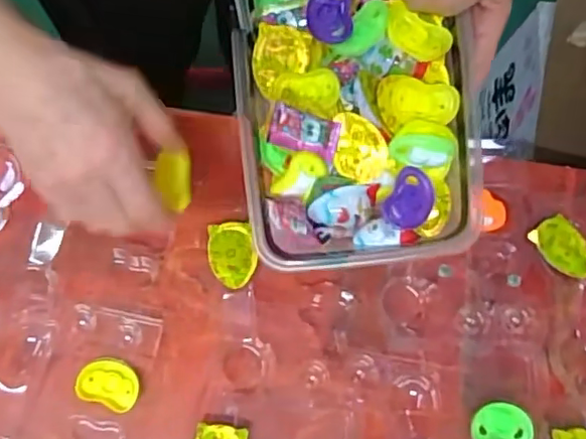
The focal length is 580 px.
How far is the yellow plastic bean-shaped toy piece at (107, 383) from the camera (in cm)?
44.6
